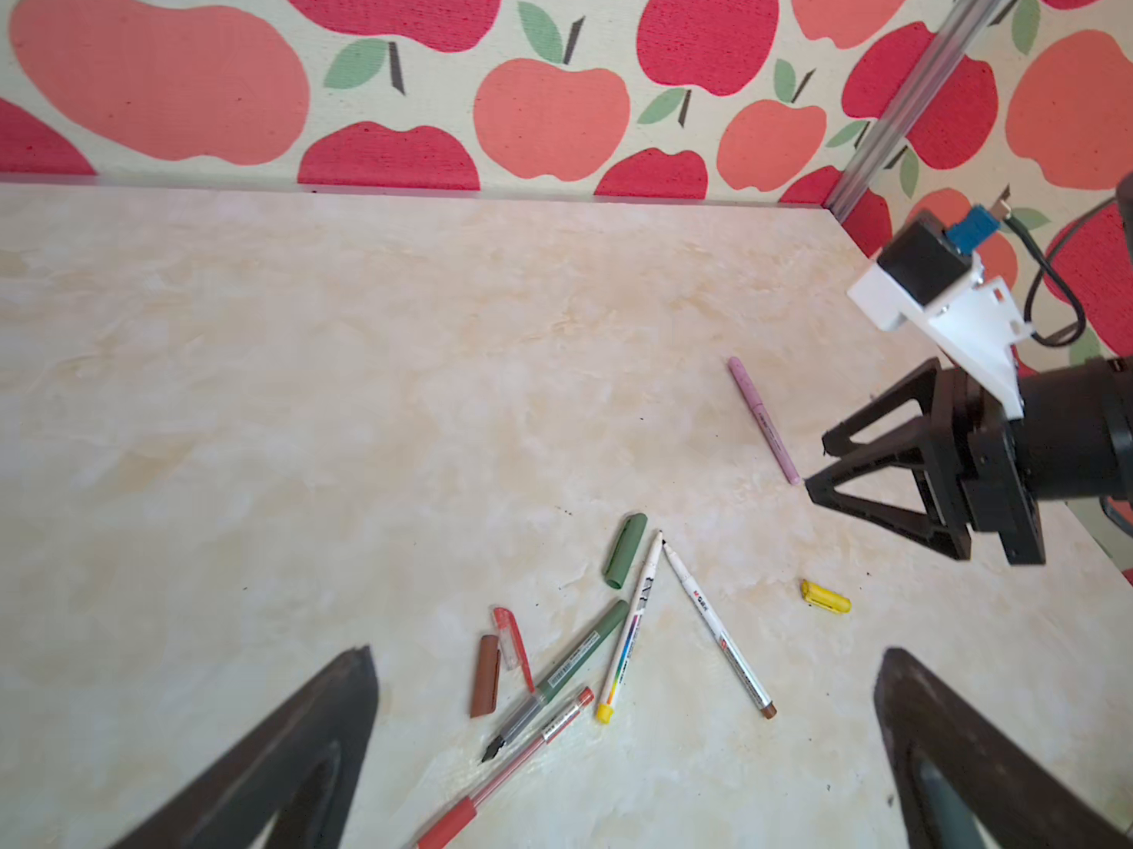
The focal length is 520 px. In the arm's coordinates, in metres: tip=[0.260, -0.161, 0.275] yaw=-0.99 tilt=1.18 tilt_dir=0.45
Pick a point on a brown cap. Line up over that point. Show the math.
Brown cap: at (486, 677)
Going straight down, the gripper lands at: (475, 786)
Offset right in the picture ≈ -0.003 m
Offset up in the picture ≈ 0.050 m
Picture right, in the arm's axes = (cos(yaw), sin(yaw)) = (cos(-0.99), sin(-0.99)) = (0.549, -0.836)
Picture up, in the arm's axes = (-sin(yaw), cos(yaw)) = (0.836, 0.549)
Move = offset right × picture right + offset up × picture up = -0.003 × (0.549, -0.836) + 0.050 × (0.836, 0.549) = (0.040, 0.030) m
Target = tip + move = (0.260, -0.161) + (0.040, 0.030) = (0.300, -0.131) m
Length of the move = √(0.040² + 0.030²) = 0.050 m
Already lined up (within 0.02 m)? 0.050 ≥ 0.02, so no
